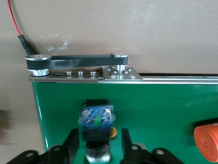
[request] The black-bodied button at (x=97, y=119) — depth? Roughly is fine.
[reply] 16 cm
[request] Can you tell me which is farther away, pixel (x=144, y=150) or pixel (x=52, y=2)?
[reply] pixel (x=52, y=2)
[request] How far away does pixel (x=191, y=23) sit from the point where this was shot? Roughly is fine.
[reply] 22 cm
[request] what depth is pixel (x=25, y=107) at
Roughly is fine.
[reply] 25 cm
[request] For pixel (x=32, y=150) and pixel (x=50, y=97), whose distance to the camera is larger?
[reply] pixel (x=50, y=97)
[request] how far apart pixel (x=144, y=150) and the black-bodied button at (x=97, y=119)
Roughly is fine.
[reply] 6 cm
